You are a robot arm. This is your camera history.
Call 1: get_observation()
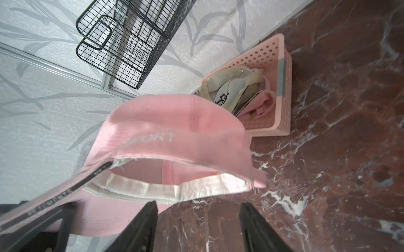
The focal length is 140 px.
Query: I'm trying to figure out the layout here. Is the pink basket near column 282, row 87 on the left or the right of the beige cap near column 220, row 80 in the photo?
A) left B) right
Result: B) right
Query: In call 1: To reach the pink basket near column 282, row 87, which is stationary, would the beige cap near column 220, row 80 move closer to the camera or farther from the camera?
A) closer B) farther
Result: A) closer
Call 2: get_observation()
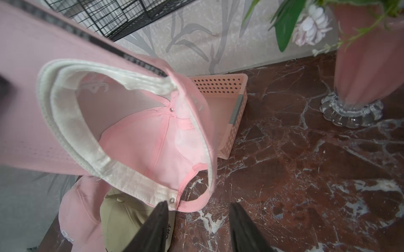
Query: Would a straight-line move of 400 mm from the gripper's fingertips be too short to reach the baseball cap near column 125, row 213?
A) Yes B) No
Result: B) No
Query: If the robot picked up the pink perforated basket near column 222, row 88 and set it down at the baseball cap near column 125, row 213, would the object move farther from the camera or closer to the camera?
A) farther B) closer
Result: B) closer
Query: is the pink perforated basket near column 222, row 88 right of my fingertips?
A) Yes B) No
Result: A) Yes
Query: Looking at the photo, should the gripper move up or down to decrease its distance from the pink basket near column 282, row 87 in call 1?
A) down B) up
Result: B) up
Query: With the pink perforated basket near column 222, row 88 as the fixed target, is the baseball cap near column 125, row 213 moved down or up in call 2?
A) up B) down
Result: A) up
